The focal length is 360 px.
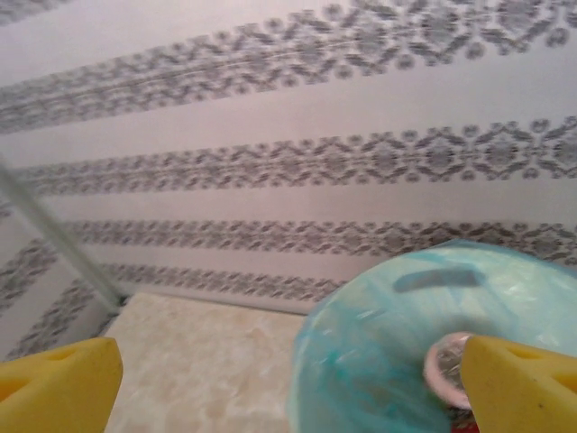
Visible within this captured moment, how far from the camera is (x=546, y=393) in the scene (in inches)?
2.53

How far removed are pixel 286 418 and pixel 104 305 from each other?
0.569 meters

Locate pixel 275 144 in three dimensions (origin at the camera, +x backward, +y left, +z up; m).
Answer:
(-0.445, 0.017, 0.095)

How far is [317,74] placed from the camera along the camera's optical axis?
36.8 centimetres

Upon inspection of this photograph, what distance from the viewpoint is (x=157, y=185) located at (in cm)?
57.0

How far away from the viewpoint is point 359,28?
12.84 inches

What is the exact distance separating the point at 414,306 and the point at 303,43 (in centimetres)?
29.2

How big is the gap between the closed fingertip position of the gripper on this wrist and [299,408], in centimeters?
19.9

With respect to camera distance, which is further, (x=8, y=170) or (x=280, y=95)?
(x=8, y=170)

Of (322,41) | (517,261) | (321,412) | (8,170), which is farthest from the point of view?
(8,170)

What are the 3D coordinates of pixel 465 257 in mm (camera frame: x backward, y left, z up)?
(-337, -169, -36)

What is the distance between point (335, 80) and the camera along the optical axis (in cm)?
36.6

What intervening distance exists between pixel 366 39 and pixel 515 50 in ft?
0.417

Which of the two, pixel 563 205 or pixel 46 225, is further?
pixel 46 225

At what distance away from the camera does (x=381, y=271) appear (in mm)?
348

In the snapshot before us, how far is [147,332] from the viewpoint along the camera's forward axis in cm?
76.3

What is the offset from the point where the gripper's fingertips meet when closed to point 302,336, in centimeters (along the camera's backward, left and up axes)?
(-21.1, -1.1, -6.5)

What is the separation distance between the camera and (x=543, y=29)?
11.21 inches

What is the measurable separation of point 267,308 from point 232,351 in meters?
0.107

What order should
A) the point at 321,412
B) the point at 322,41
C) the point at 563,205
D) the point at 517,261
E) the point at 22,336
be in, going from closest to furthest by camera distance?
the point at 321,412
the point at 517,261
the point at 322,41
the point at 563,205
the point at 22,336

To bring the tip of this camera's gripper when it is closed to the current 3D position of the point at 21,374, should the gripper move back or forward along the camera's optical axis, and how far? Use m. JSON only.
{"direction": "back", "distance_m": 0.023}

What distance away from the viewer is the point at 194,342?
0.710 metres

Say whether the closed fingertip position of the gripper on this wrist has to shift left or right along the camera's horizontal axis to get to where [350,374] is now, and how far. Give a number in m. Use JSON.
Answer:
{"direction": "right", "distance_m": 0.058}

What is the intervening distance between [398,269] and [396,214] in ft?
0.416

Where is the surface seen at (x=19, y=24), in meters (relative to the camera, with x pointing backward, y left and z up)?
(-0.434, 0.333, 0.241)

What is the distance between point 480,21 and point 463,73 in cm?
4.4

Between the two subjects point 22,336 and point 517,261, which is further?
point 22,336
